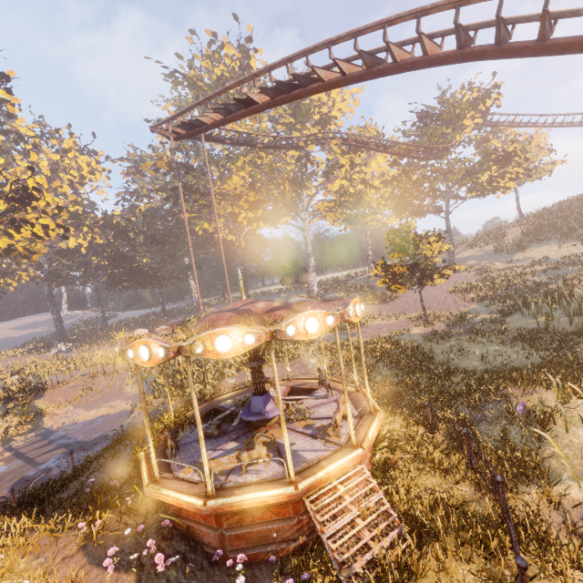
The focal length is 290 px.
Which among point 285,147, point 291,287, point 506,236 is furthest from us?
point 291,287

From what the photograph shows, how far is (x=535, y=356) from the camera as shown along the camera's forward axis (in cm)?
1329

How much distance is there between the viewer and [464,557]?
5805 millimetres

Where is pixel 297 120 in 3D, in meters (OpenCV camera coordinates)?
(0.87, -24.96, 42.59)

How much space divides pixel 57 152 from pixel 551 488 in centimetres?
6405

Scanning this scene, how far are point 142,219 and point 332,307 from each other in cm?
4920

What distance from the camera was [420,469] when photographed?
8922 mm

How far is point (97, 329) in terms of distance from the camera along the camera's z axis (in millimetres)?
56125

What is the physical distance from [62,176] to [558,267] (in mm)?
64863

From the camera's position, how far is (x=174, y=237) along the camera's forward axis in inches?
1874

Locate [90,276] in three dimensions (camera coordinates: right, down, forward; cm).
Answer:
(-3484, -261, 5056)

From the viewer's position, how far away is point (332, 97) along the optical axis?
41281mm

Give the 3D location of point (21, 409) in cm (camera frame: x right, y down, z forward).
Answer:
(-1724, 753, 1861)

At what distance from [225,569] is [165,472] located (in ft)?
9.07

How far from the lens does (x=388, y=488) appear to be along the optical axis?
8.47 metres

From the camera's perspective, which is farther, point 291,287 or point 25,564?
point 291,287

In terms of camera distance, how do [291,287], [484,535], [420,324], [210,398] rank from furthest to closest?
1. [291,287]
2. [420,324]
3. [210,398]
4. [484,535]

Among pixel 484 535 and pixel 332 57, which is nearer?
pixel 484 535

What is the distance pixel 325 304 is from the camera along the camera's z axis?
11.8 m

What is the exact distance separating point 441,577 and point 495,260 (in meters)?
35.6

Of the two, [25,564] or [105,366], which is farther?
[105,366]

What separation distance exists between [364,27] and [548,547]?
1334 centimetres

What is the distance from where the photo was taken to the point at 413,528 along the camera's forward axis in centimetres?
643
